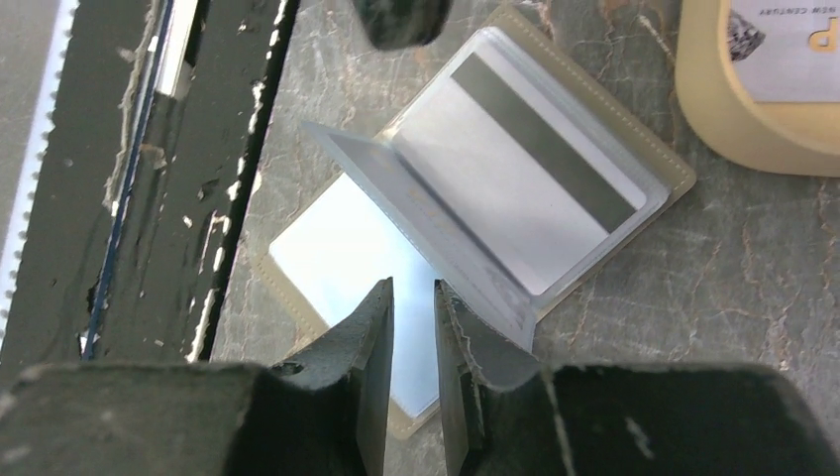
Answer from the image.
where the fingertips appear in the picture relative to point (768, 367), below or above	Above
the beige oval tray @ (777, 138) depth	122 mm
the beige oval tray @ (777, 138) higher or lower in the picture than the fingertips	Higher
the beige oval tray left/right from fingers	Right by 105 mm
